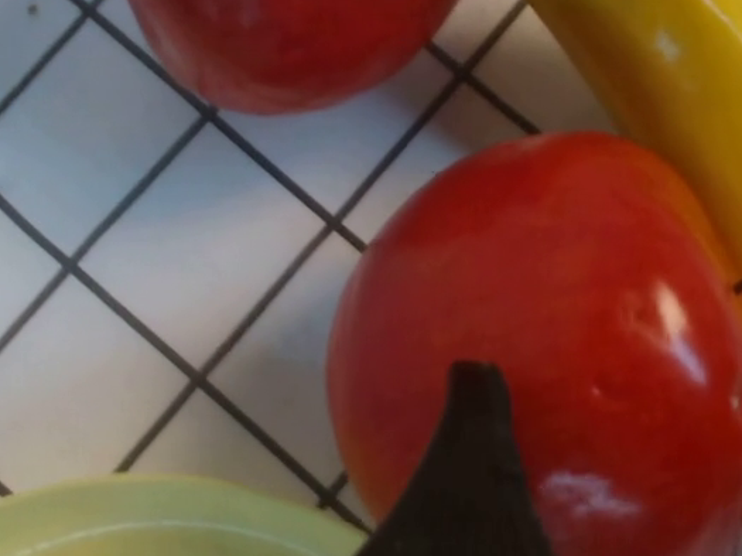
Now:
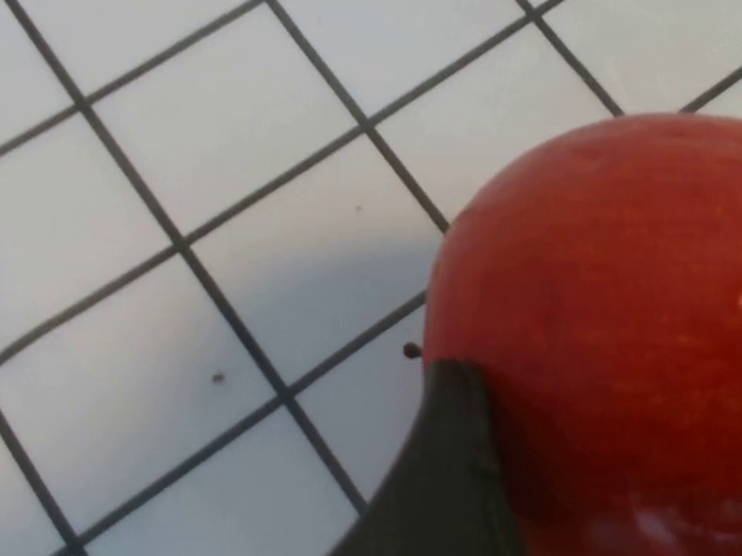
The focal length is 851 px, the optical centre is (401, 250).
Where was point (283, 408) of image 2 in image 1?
[90, 23]
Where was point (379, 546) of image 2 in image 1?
on the gripper
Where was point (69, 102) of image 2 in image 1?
out of view
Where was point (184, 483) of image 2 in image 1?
[25, 96]
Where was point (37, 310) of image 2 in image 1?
out of view
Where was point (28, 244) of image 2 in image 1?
out of view
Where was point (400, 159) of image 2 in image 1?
out of view
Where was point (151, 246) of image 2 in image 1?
out of view
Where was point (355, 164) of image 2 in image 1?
out of view
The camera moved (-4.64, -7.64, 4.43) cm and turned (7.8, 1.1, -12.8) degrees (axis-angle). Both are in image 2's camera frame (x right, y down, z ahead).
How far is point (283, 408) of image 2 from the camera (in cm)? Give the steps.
Match in image 1: (90, 23)
Lens distortion: small
Without the rotation = (90, 23) rotated by (-7.8, -1.1, 12.8) degrees = (126, 79)
Shift in y = 79 - 408 = -329 px
Pixels from centre = 79 - 250 = -171 px
Depth = (focal length × move down - pixels from centre × move ahead) / shift = (851 × (-7.64) - (-171) × 4.43) / (-329) = (-6501.64 - (-757.53)) / (-329) = -5744.11 / (-329) = 17.5 cm
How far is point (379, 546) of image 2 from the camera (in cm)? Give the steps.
Match in image 1: it moves with the camera, so can't triangulate
Depth by eye ≈ 6.8 cm
